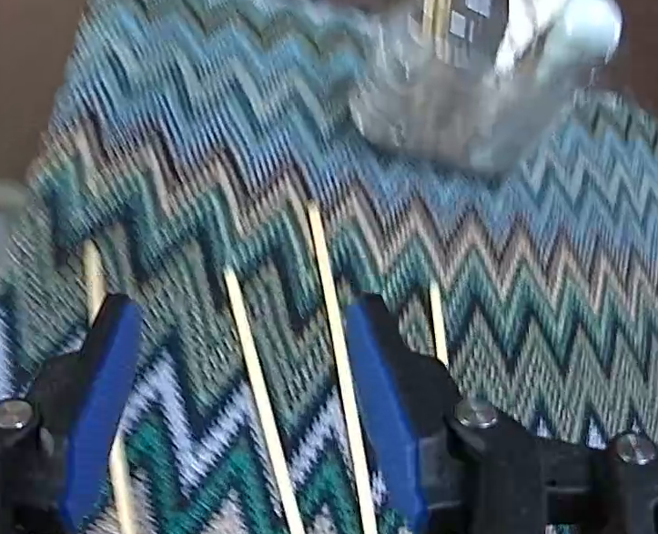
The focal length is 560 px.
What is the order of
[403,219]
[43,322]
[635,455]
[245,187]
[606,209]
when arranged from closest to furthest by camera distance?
[635,455], [43,322], [245,187], [403,219], [606,209]

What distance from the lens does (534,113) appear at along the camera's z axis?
342 millimetres

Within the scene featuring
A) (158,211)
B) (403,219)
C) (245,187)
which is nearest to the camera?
(158,211)

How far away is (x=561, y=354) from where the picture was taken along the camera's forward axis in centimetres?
33.8

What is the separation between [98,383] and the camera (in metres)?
0.089

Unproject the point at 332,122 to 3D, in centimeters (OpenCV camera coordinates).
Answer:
(0.3, -9.7, 36.9)

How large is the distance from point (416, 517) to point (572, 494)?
0.025 m

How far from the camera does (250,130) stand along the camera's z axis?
0.340 metres

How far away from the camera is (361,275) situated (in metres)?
0.316

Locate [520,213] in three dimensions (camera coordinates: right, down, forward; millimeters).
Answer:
(139, -34, 388)

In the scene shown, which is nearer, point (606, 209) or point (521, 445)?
point (521, 445)

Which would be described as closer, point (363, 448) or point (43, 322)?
point (43, 322)

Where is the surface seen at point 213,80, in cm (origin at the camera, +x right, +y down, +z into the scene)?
(-7.6, -12.3, 34.9)

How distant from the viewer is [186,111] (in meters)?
0.326

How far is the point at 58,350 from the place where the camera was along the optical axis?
0.233 metres

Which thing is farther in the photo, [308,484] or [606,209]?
[606,209]

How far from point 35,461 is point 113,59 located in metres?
0.309

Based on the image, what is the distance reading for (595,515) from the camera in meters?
0.075

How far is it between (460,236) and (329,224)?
3.60 inches

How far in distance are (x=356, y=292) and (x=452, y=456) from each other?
229mm

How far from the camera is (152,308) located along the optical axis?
0.862 feet

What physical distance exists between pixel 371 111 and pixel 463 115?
61mm

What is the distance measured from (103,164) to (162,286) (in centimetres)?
7.6
